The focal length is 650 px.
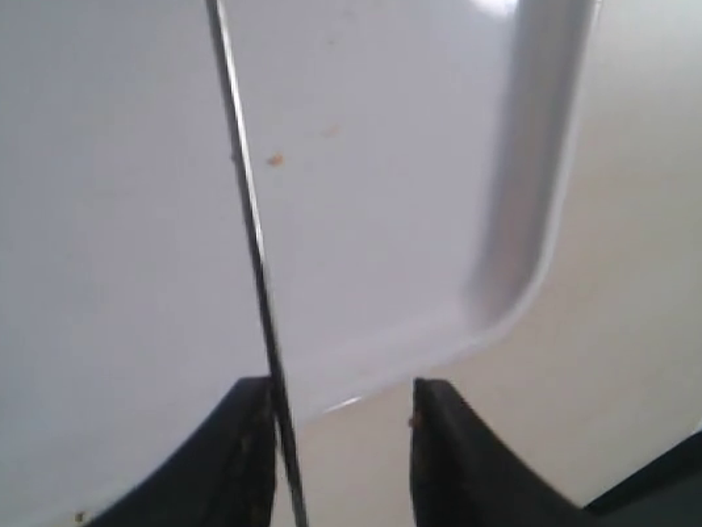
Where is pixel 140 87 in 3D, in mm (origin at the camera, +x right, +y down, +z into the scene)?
(-41, -34, 124)

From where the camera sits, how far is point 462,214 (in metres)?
0.188

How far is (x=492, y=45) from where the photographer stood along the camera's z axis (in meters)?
0.166

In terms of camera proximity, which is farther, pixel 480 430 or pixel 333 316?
pixel 333 316

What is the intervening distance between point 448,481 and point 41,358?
3.68 inches

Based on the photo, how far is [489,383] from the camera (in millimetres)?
238

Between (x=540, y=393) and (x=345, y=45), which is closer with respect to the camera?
(x=345, y=45)

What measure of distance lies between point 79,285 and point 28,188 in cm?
2.4

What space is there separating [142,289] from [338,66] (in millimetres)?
67

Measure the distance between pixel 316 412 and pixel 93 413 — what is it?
0.060 m

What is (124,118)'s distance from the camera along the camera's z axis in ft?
0.412

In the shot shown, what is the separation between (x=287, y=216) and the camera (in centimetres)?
15.6

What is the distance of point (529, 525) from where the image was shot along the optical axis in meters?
0.073

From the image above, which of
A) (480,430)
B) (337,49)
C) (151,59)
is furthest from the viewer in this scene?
(337,49)

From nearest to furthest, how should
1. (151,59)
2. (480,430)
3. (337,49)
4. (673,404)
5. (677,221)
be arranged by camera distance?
(480,430)
(151,59)
(337,49)
(677,221)
(673,404)

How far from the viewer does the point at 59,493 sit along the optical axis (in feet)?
0.516

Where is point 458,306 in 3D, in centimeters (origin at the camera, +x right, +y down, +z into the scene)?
(3.4, 1.4, 20.4)

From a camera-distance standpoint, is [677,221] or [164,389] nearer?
[164,389]

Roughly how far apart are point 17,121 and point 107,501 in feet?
0.327

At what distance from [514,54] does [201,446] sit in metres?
0.131

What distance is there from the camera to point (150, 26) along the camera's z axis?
0.395 feet

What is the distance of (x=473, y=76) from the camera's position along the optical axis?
168mm

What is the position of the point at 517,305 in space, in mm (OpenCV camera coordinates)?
(53, 13, 209)
